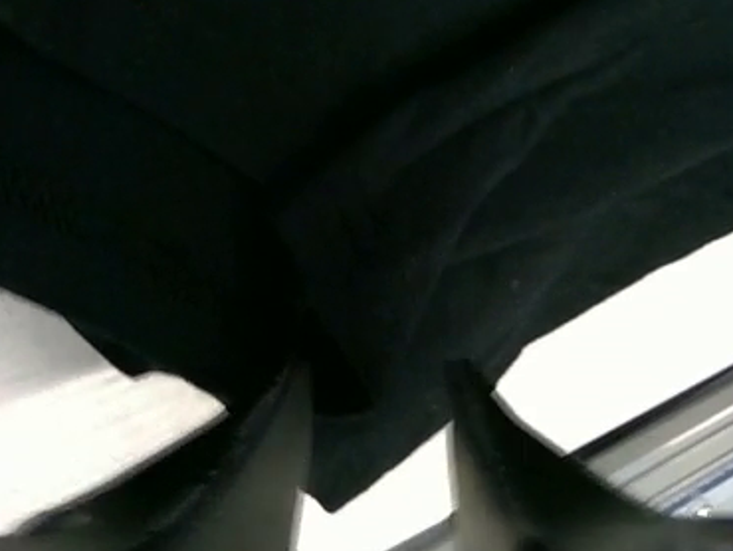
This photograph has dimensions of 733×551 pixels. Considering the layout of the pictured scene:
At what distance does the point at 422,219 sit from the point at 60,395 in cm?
7.6

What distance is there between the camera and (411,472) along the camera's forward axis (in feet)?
0.743

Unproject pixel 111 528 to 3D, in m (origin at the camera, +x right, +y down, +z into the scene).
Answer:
(-0.023, 0.023, 0.072)

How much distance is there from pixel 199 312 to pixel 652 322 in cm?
15.9

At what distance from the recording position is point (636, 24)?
5.43 inches

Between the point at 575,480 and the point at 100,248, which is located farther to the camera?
the point at 100,248

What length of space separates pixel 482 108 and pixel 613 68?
3.0 centimetres

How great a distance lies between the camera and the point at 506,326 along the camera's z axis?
0.577 feet

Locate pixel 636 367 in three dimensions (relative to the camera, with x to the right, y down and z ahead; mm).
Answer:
(89, 30, 251)

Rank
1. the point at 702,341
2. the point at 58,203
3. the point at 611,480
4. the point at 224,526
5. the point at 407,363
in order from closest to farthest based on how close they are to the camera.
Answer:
the point at 224,526 → the point at 58,203 → the point at 407,363 → the point at 702,341 → the point at 611,480

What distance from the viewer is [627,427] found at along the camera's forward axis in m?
0.296

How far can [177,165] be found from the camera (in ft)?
0.394

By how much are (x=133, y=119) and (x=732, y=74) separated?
0.395 ft

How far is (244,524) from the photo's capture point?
3.29 inches

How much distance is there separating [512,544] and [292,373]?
69 mm

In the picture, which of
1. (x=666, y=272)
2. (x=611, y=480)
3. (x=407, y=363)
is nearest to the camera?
(x=407, y=363)

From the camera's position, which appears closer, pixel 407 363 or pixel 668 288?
pixel 407 363

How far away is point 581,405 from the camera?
0.251m

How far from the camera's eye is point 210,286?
0.430 ft

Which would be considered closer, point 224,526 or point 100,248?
point 224,526

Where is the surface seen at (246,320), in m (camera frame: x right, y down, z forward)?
(-0.021, 0.008, 0.138)

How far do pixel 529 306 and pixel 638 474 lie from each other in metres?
0.178

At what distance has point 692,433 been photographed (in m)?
0.319
